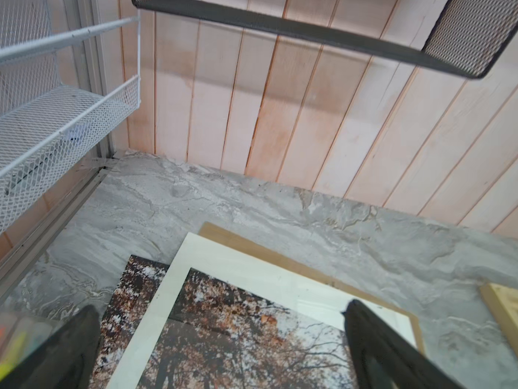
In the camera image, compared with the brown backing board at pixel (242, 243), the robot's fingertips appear lower.
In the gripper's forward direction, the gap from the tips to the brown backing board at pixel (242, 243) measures 22.4 centimetres.
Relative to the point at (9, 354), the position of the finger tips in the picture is higher.
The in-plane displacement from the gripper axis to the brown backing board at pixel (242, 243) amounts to 3.4 centimetres right and 16.4 centimetres down.
